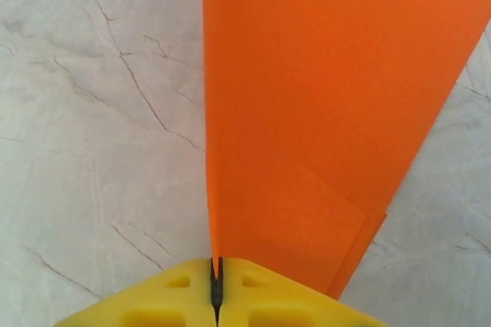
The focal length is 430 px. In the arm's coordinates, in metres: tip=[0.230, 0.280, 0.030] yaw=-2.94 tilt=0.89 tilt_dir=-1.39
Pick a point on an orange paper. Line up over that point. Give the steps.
Orange paper: at (352, 1)
Going straight down, the gripper lands at: (216, 290)
Error right in the image ~ 0.047 m
Error up in the image ~ 0.091 m
Image right, in the arm's axes = (cos(yaw), sin(yaw)) = (cos(-2.94), sin(-2.94)) = (-0.980, -0.200)
Image up, in the arm's axes = (-sin(yaw), cos(yaw)) = (0.200, -0.980)
Move = error right * image right + error up * image up = 0.047 * (-0.980, -0.200) + 0.091 * (0.200, -0.980) = (-0.028, -0.099) m
Goal = tip + move = (0.230, 0.280) + (-0.028, -0.099) = (0.202, 0.181) m
Length of the move = sqrt((-0.028)**2 + (-0.099)**2) = 0.103 m
Already lined up (within 0.02 m)? 0.103 >= 0.02, so no
